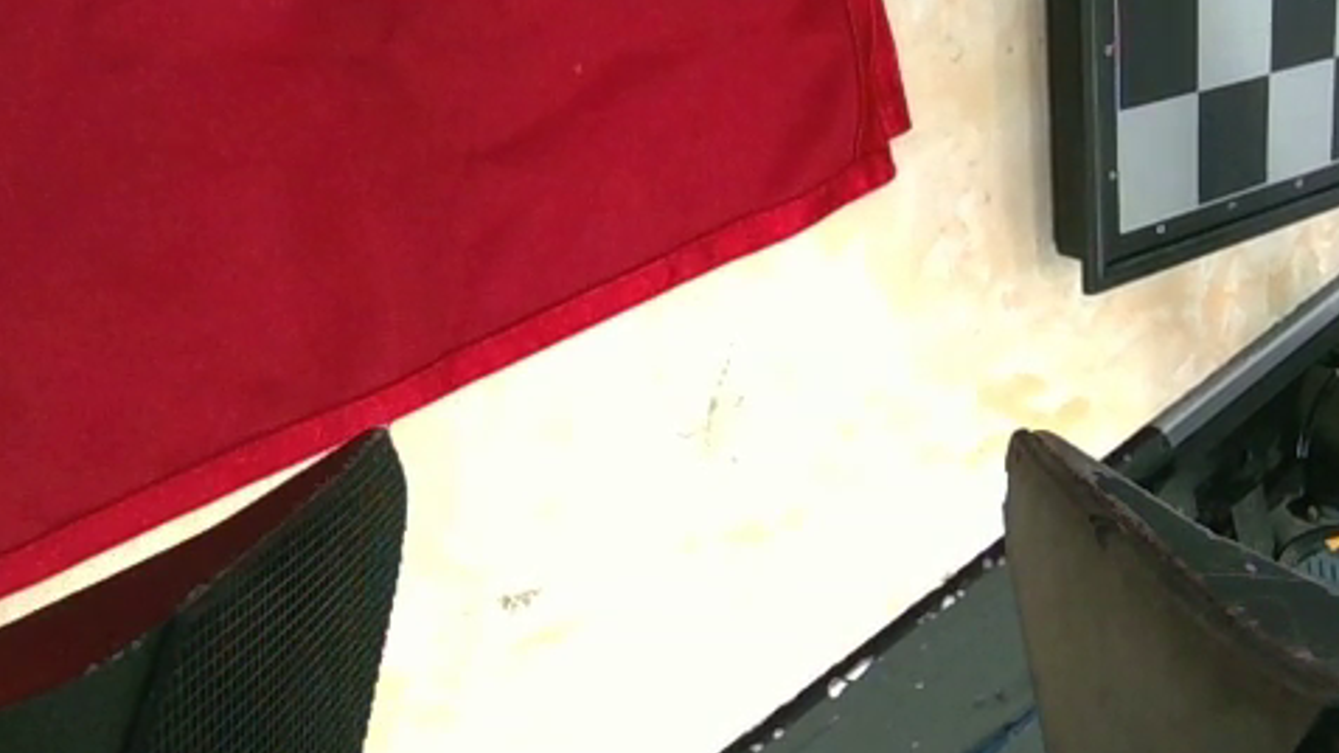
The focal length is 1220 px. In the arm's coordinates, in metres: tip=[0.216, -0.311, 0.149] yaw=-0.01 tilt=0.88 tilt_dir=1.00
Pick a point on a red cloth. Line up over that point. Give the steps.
Red cloth: at (175, 23)
Where the gripper would land: (367, 313)
Error right in the image ~ -0.035 m
Error up in the image ~ 0.059 m
Image right, in the arm's axes = (cos(yaw), sin(yaw)) = (cos(-0.01), sin(-0.01)) = (1.000, -0.010)
Image up, in the arm's axes = (-sin(yaw), cos(yaw)) = (0.010, 1.000)
Move = error right * image right + error up * image up = -0.035 * (1.000, -0.010) + 0.059 * (0.010, 1.000) = (-0.034, 0.059) m
Goal = tip + move = (0.216, -0.311) + (-0.034, 0.059) = (0.182, -0.252) m
Length of the move = sqrt((-0.034)**2 + 0.059**2) = 0.068 m
Lined up before moving (within 0.02 m)? 0.068 >= 0.02, so no
